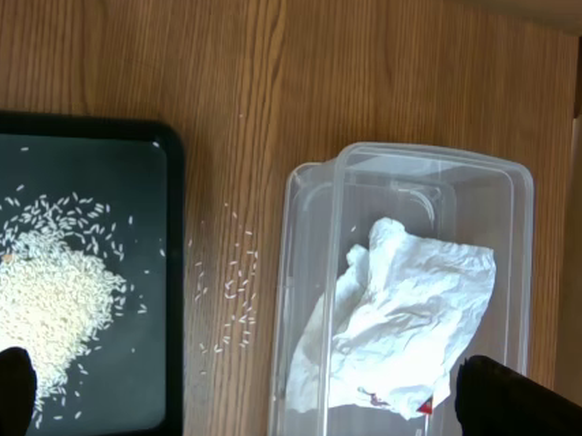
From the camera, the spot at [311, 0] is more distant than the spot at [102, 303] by 8.1 cm.
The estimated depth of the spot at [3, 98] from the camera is 33.1 cm.
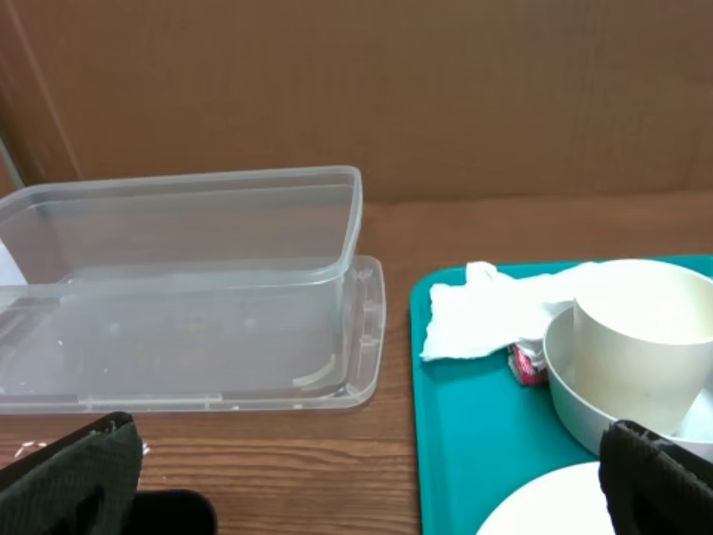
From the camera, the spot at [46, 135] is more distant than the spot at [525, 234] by 13.9 cm.
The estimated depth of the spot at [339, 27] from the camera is 52.6 cm.
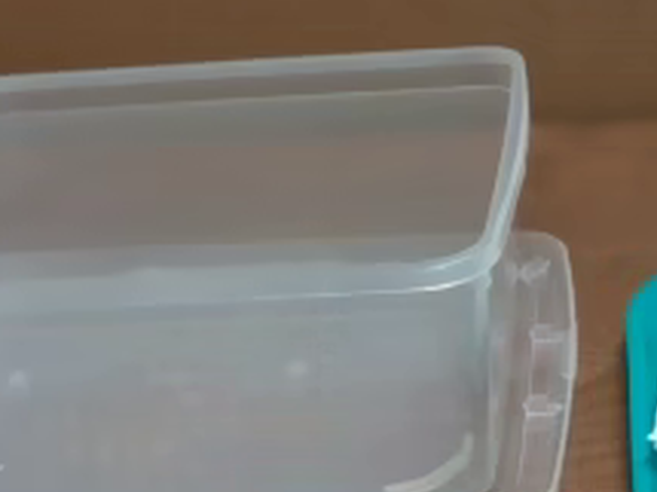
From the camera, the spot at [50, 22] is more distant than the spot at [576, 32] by 10.6 cm.
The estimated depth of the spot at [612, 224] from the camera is 47.8 cm.
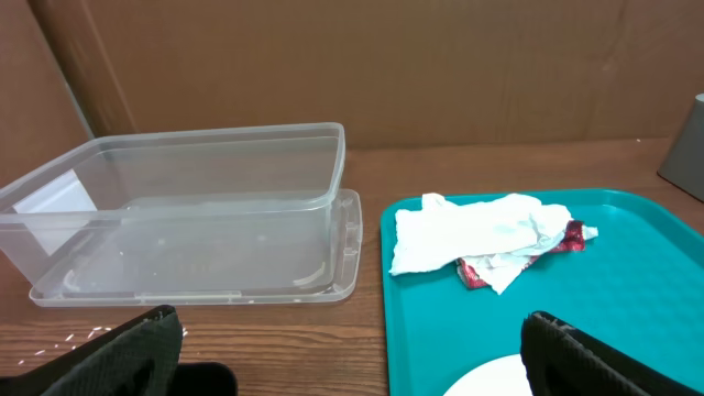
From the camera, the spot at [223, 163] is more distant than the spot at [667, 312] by 16.7 cm.
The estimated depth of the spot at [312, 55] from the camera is 55.3 cm.
